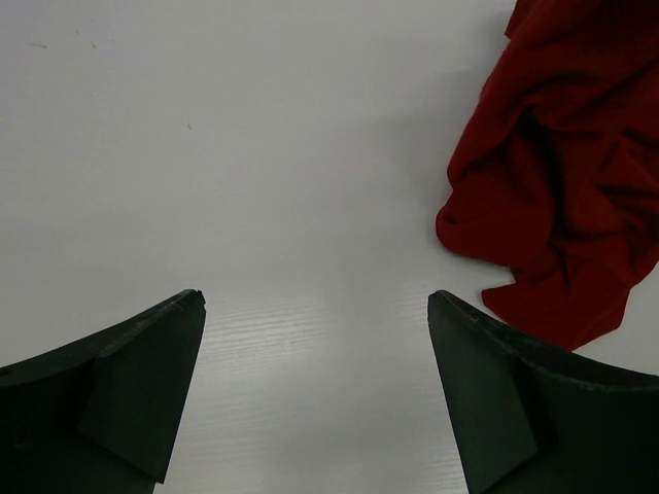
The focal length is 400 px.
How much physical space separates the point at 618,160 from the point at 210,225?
359 mm

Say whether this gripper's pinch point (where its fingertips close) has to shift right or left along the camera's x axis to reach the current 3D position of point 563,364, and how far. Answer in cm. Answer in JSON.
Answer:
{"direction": "right", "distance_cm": 5.1}

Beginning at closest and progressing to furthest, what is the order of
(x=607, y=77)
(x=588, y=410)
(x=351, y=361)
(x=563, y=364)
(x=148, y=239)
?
1. (x=588, y=410)
2. (x=563, y=364)
3. (x=607, y=77)
4. (x=351, y=361)
5. (x=148, y=239)

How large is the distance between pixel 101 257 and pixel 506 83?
1.120ft

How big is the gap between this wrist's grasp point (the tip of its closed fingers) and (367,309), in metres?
0.194

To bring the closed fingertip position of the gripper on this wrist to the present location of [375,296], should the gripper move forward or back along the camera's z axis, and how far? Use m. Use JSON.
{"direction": "forward", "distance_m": 0.192}

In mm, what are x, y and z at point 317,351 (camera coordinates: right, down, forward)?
(-12, 80, 328)

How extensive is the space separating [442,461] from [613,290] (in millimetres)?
198

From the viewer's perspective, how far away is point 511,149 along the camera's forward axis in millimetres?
299

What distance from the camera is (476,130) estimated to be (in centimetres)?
28.1

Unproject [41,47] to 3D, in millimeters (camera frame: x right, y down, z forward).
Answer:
(-297, -210, 408)

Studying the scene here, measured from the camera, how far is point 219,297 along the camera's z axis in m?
0.339

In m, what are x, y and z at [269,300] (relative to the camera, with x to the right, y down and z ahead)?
(-0.053, 0.040, 0.339)

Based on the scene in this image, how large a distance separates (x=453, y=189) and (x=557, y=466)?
0.287 metres

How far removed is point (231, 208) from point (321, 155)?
0.097m

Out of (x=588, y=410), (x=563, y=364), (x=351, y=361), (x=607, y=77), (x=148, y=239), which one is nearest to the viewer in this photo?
(x=588, y=410)

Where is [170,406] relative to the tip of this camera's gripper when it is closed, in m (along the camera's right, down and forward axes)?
(-0.042, 0.029, -0.031)

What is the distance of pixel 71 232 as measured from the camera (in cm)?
35.3

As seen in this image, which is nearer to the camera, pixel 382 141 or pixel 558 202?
pixel 558 202

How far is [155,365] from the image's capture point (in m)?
0.109

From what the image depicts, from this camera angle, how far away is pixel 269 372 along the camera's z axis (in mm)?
323

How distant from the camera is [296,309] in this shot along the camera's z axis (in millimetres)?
337

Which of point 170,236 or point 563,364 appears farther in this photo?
point 170,236

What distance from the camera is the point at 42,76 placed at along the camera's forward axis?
39.8cm

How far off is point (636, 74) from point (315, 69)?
274mm

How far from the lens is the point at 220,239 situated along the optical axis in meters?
0.353

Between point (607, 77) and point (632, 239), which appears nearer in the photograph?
point (607, 77)
